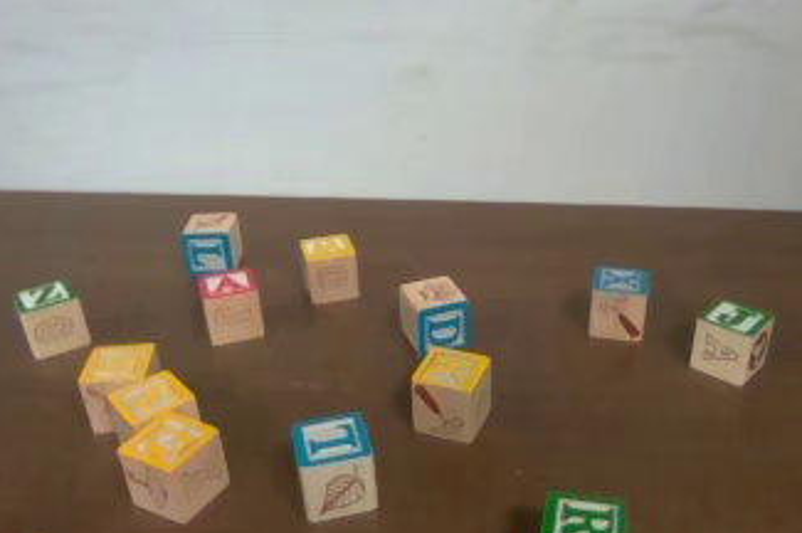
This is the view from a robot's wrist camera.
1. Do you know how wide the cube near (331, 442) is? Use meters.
0.03 meters
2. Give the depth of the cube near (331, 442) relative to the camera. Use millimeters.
334 millimeters
